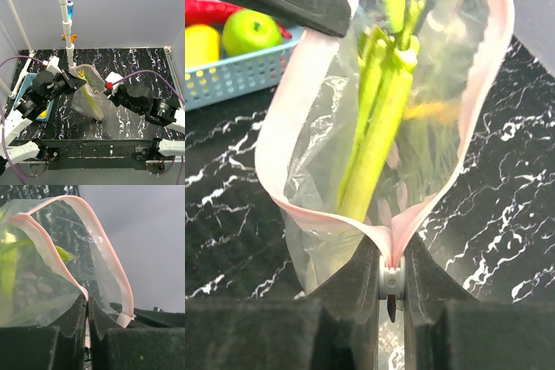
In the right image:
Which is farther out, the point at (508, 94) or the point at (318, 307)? The point at (508, 94)
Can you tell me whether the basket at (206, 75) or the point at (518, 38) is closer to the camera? The basket at (206, 75)
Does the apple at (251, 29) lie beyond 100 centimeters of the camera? No
